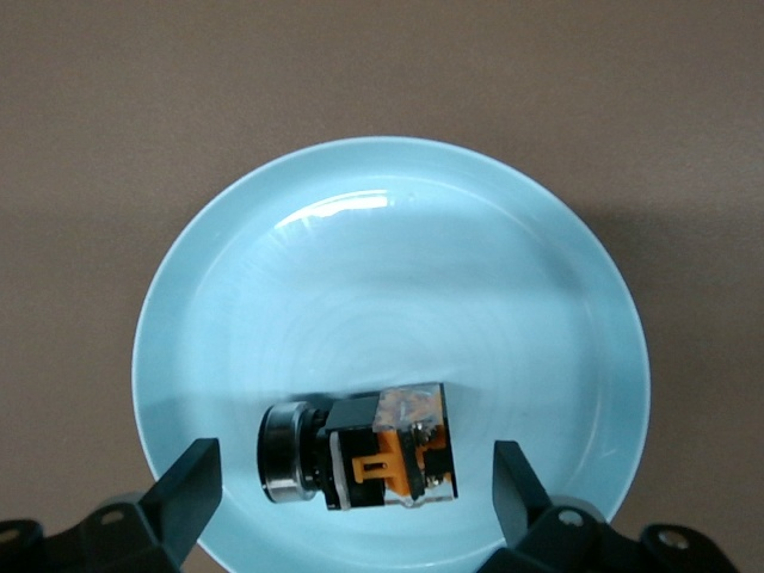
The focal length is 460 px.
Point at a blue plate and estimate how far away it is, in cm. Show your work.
Pixel: (370, 263)
Edge pixels: (134, 355), (646, 355)
Size in pixels = 646 − 134 = 512 px
Real size ≈ 17.9 cm
Distance from the camera = focal length × real size / size in pixels = 460 × 17.9 / 512 = 16.1 cm
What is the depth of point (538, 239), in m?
0.16
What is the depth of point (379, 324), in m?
0.17
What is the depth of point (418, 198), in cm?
16.5
